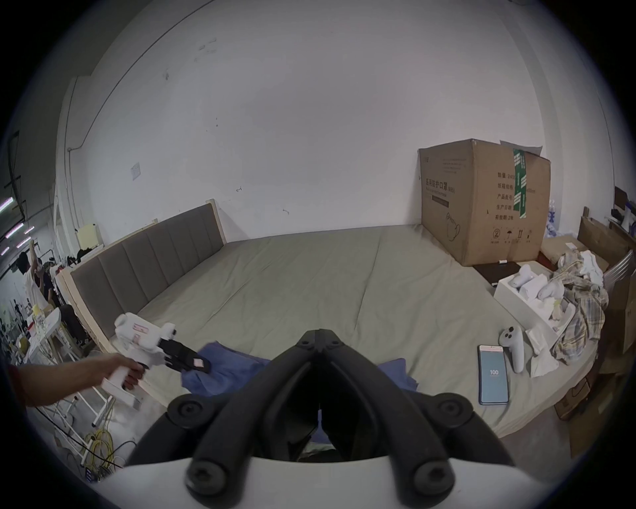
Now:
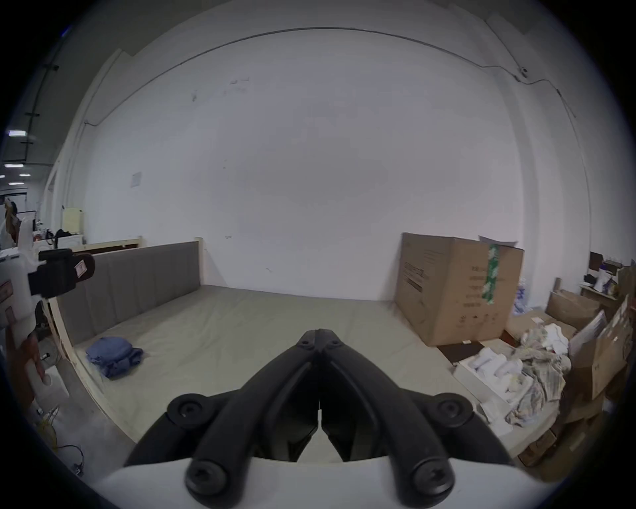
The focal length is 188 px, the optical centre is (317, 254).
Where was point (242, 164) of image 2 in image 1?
[234, 116]
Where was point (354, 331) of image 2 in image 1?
[382, 255]
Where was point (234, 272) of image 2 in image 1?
[253, 223]
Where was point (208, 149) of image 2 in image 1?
[197, 114]
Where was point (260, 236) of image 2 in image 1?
[270, 180]
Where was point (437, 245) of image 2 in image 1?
[456, 152]
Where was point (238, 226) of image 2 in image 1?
[245, 176]
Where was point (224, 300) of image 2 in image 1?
[247, 251]
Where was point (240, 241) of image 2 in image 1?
[252, 190]
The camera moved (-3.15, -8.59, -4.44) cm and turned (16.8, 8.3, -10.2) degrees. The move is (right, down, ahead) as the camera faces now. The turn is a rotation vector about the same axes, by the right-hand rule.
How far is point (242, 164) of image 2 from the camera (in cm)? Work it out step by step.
Match in image 1: (234, 116)
Lens distortion: too large to triangulate
Depth ≈ 123.7 cm
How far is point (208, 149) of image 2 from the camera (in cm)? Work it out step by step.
Match in image 1: (197, 114)
Lens distortion: too large to triangulate
Depth ≈ 123.1 cm
